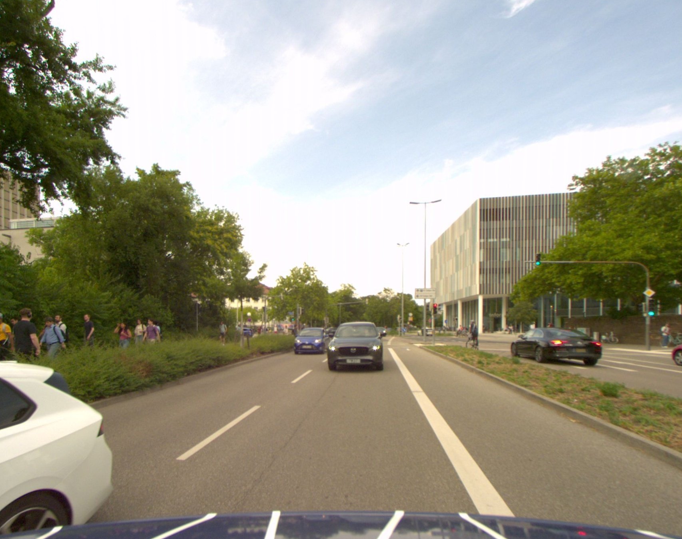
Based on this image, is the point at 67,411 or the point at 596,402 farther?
the point at 596,402

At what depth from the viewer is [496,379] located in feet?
32.9

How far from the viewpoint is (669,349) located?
28.3 m

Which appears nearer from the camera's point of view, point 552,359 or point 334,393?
point 334,393

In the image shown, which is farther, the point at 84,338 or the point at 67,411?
the point at 84,338

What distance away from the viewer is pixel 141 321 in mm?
17993

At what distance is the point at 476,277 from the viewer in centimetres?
8418

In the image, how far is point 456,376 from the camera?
37.5 ft

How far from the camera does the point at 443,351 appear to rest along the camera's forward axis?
2106 centimetres

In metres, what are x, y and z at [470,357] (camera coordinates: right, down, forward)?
(5.52, 3.97, 16.89)

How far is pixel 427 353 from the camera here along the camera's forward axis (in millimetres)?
20472

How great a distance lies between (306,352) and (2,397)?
812 inches

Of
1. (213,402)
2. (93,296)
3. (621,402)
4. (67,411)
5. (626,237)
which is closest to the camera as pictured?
(67,411)

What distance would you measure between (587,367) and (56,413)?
57.1ft

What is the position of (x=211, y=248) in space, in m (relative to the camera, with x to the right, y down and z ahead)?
(-8.76, -1.44, 23.68)

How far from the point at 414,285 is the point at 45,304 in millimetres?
27423

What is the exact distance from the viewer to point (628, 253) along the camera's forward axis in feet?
94.5

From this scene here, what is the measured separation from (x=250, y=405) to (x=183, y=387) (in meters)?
3.15

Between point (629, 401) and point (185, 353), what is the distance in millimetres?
10696

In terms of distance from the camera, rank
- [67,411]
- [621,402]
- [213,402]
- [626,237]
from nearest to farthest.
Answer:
[67,411] → [213,402] → [621,402] → [626,237]

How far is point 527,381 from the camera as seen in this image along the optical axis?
10.2 m

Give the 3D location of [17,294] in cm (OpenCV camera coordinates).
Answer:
(-1136, 73, 1105)

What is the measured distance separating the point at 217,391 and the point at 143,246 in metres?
14.1
